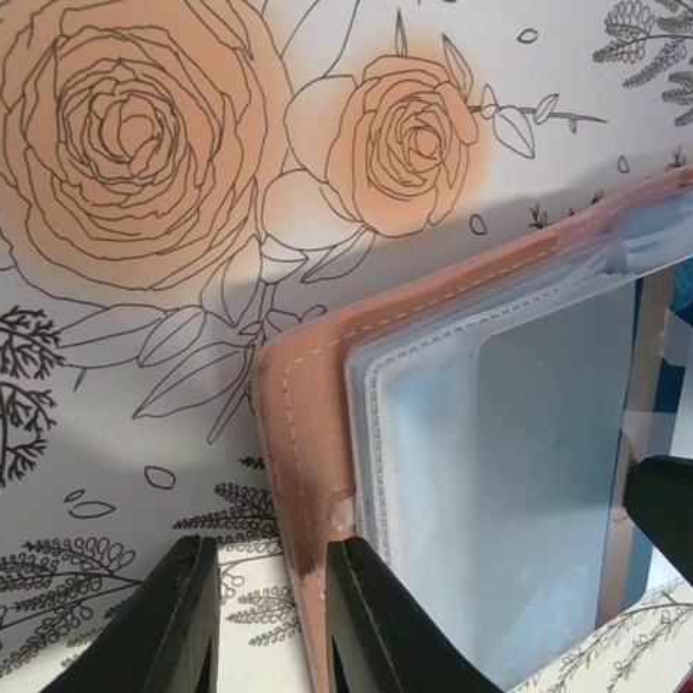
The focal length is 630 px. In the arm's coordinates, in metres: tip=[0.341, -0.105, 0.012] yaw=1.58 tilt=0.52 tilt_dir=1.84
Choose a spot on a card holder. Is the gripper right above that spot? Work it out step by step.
Card holder: at (589, 275)
Spot straight below the gripper: (253, 546)
Gap right in the picture: about 0.058 m
Gap up in the picture: about 0.039 m
Picture right, in the arm's axes = (cos(yaw), sin(yaw)) = (cos(1.58), sin(1.58)) = (-0.009, 1.000)
Picture up, in the arm's axes = (-sin(yaw), cos(yaw)) = (-1.000, -0.009)
Move = gap right * picture right + gap up * picture up = 0.058 * (-0.009, 1.000) + 0.039 * (-1.000, -0.009) = (-0.040, 0.058) m
Target = tip + move = (0.341, -0.105) + (-0.040, 0.058) = (0.301, -0.047) m
Distance to move = sqrt((-0.040)^2 + 0.058^2) = 0.070 m
Lined up (within 0.02 m)? 0.070 >= 0.02, so no
